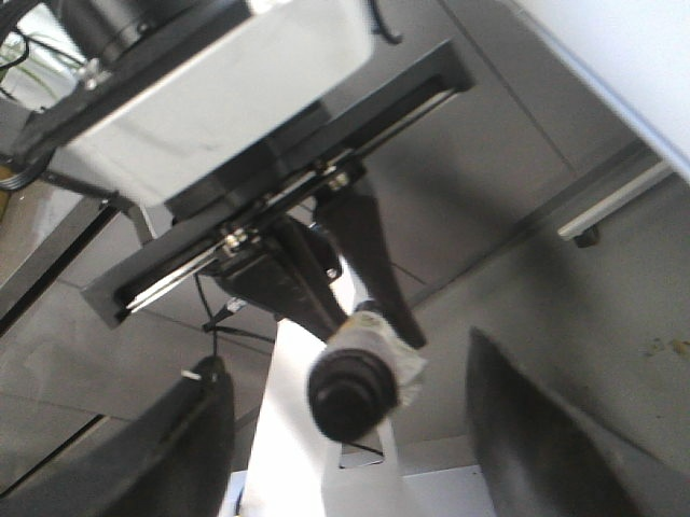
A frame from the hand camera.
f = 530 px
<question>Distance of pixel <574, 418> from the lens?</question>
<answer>8.2 centimeters</answer>
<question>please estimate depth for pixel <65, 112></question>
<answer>11.4 centimeters</answer>
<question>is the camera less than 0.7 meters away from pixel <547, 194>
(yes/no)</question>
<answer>No</answer>
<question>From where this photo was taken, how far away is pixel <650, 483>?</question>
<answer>6.5 centimeters</answer>
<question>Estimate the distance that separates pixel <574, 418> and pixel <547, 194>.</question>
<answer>109.7 centimeters</answer>
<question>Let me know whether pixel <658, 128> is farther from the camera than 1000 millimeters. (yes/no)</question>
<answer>No</answer>
